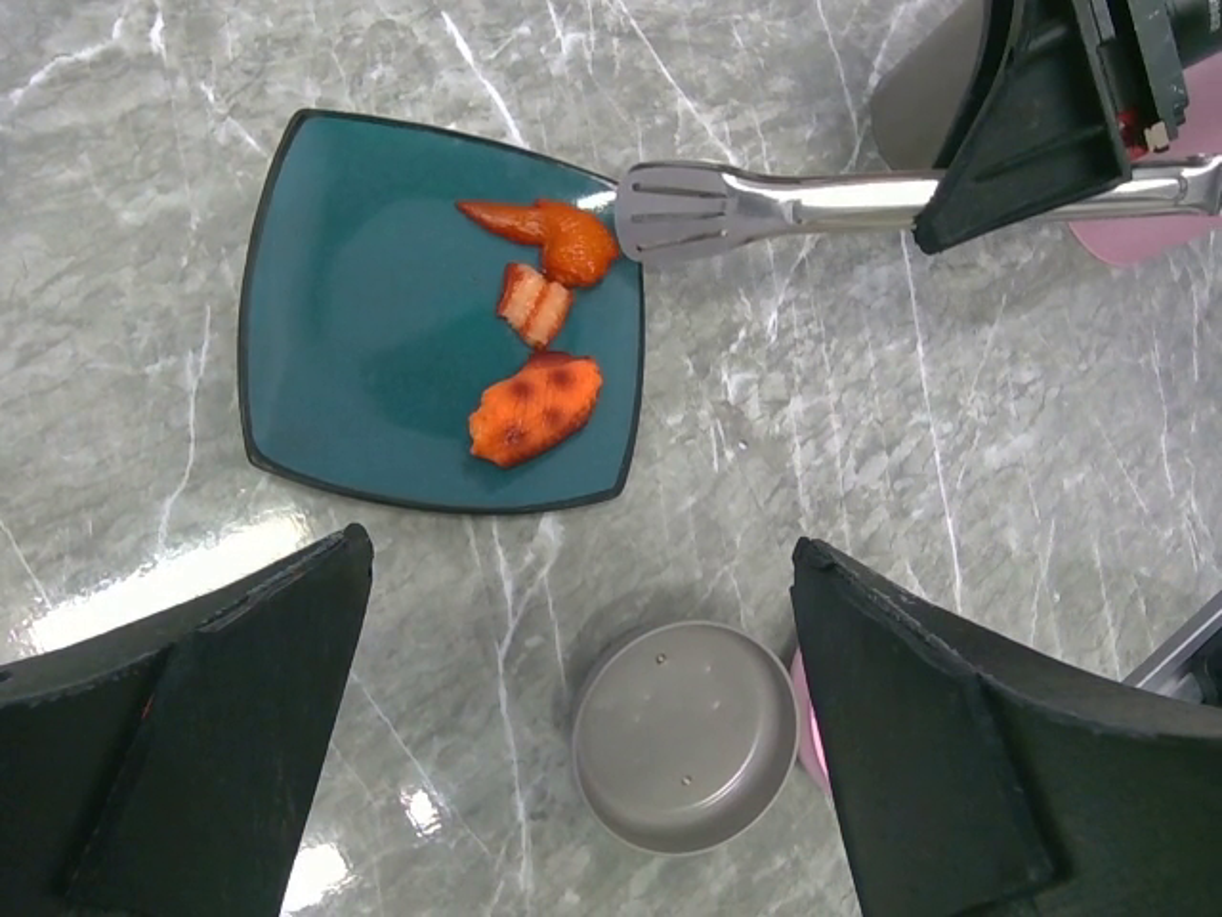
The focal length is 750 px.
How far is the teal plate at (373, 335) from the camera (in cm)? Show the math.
True size ≈ 18.9 cm
Opposite edges: (241, 291), (643, 348)
Size in pixels = √((643 - 241)² + (348 - 291)²) = 406 px
Depth = focal length · true size / size in pixels = 750 · 18.9 / 406 = 34.9 cm
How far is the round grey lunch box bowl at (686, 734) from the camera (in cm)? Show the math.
True size ≈ 10.8 cm
Opposite edges: (684, 621), (684, 853)
Size in pixels = 853 - 621 = 232 px
Depth = focal length · true size / size in pixels = 750 · 10.8 / 232 = 34.9 cm
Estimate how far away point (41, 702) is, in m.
0.067
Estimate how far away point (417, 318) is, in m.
0.354
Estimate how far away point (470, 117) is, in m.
0.395
